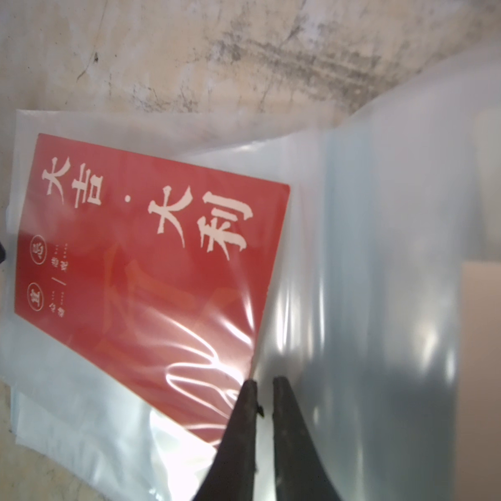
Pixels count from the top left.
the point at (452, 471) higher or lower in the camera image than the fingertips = lower
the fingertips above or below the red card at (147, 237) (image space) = below
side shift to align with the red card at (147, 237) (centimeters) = left 4.9
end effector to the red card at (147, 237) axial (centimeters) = 4.1
